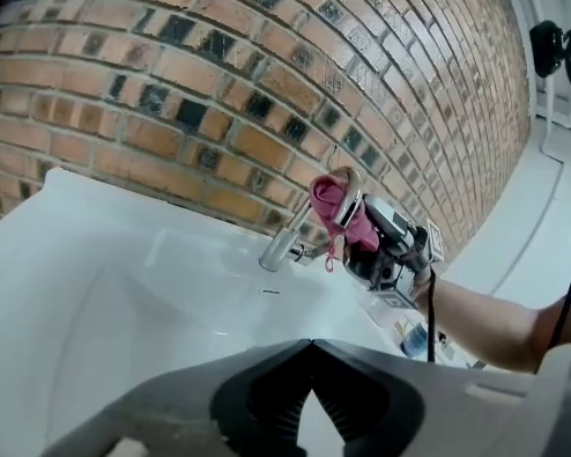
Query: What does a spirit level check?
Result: Whether a surface is level or plumb
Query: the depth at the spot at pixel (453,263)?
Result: about 92.3 cm
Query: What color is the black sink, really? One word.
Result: White
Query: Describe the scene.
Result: A white sink with a silver faucet stands against a brick-patterned wall. On the right, an arm reaches in with a gripper-like device near a pink cloth. Dark gripper parts show at the bottom edge.
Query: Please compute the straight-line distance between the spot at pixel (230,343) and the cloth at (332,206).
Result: about 30.4 cm
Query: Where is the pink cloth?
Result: The pink cloth is next to the faucet, in front of the brick wall.
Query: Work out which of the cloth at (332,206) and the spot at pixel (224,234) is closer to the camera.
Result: the cloth at (332,206)
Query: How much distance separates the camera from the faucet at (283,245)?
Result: about 35.9 cm
